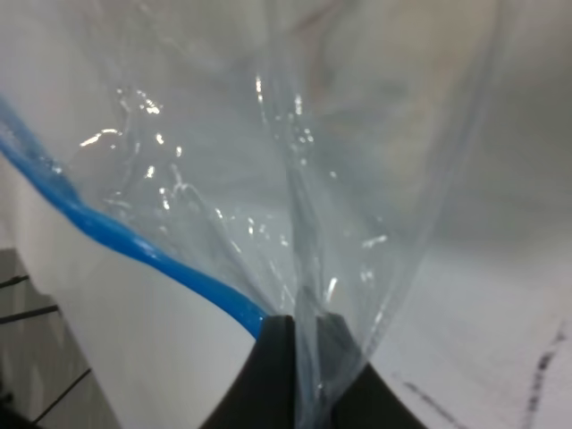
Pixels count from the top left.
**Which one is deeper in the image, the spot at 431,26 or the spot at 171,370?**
spot at 171,370

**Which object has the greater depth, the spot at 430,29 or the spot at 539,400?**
spot at 430,29

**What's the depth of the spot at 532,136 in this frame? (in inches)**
5.0

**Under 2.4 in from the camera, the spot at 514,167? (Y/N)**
N

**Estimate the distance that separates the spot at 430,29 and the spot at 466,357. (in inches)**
3.4

